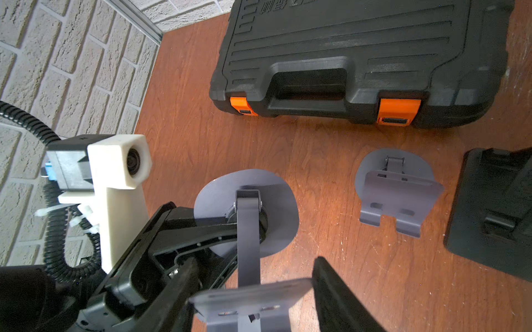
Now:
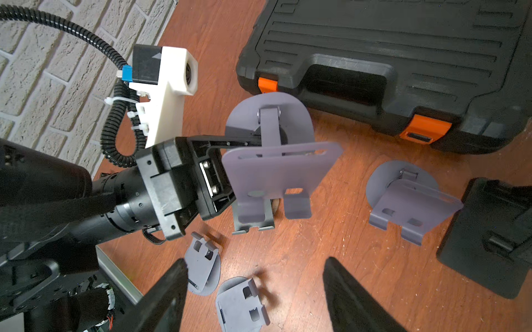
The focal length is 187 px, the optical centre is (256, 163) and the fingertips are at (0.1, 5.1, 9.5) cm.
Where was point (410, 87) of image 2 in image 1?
[369, 73]
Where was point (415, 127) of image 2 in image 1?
[386, 112]
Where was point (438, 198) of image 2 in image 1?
[417, 183]
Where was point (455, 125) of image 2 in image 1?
[424, 101]
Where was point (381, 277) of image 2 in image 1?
[387, 278]
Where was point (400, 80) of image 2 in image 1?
[358, 68]
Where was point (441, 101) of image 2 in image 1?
[402, 80]
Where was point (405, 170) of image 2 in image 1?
[390, 157]
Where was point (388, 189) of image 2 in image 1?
[367, 183]
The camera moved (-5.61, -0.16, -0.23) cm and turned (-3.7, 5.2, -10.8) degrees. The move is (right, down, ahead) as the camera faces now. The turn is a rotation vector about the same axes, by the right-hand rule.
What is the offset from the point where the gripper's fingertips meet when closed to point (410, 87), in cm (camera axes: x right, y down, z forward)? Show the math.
Match in image 1: (369, 73)
Lens distortion: small
Without the rotation = (369, 73) rotated by (3.7, -5.2, 10.8) degrees = (365, 84)
Shift in x = 365 - 410 = -45 px
Pixels from centre = 365 - 256 = 109 px
Depth = (focal length × move right - pixels from centre × move ahead) / shift = (187 × (-5.61) - 109 × (-0.23)) / (-45) = (-1049.07 - (-25.07)) / (-45) = -1024 / (-45) = 22.8 cm
Right of the camera ≈ 18.9 cm
Down from the camera ≈ -8.6 cm
Offset = (right, down, depth) - fingertips = (18.9, -8.6, 22.8) - (0.1, 5.1, 9.5) = (18.8, -13.7, 13.3) cm
Between the fingers? no
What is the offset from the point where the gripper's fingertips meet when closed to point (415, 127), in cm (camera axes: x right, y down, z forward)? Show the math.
Match in image 1: (386, 112)
Lens distortion: small
Without the rotation = (386, 112) rotated by (3.7, -5.2, 10.8) degrees = (372, 125)
Shift in x = 372 - 415 = -43 px
Pixels from centre = 372 - 256 = 116 px
Depth = (focal length × move right - pixels from centre × move ahead) / shift = (187 × (-5.61) - 116 × (-0.23)) / (-43) = (-1049.07 - (-26.68)) / (-43) = -1022.39 / (-43) = 23.8 cm
Right of the camera ≈ 20.3 cm
Down from the camera ≈ -4.2 cm
Offset = (right, down, depth) - fingertips = (20.3, -4.2, 23.8) - (0.1, 5.1, 9.5) = (20.2, -9.3, 14.3) cm
Between the fingers? no
